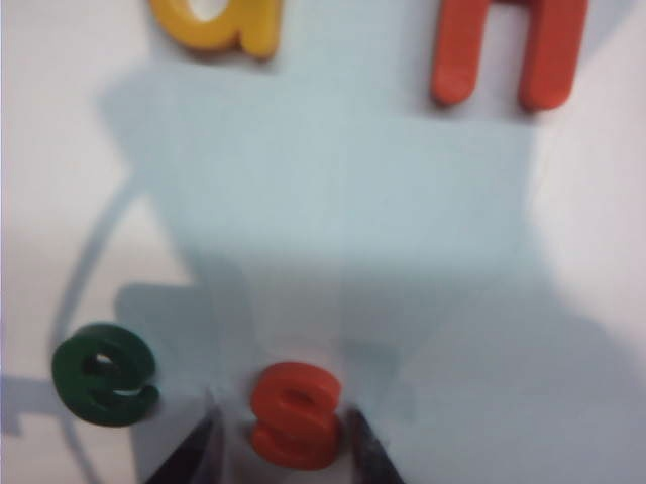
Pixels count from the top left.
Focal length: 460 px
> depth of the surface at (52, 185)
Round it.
The camera is 10 cm from the surface at (52, 185).
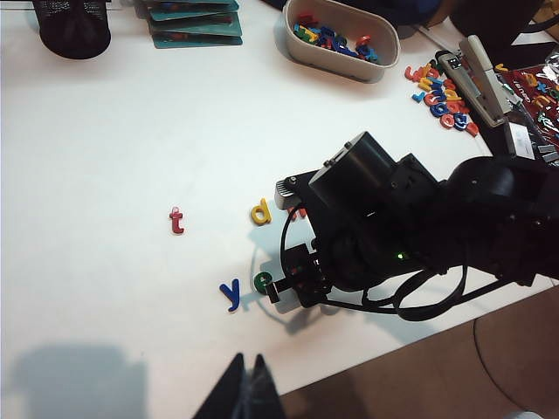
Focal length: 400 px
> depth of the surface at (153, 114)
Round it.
The camera is 51 cm from the surface at (153, 114).
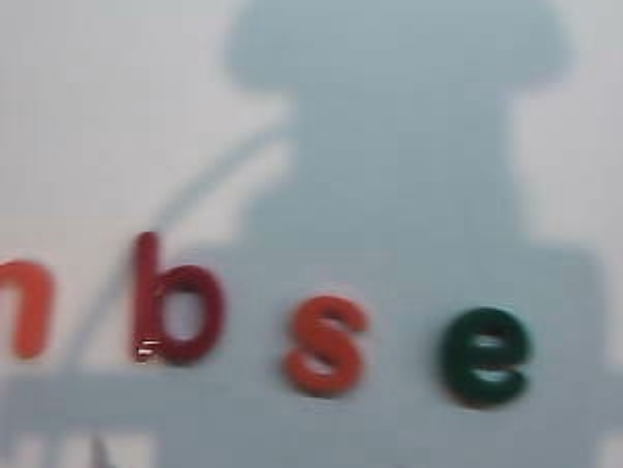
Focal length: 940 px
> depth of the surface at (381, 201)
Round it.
The camera is 24 cm from the surface at (381, 201).
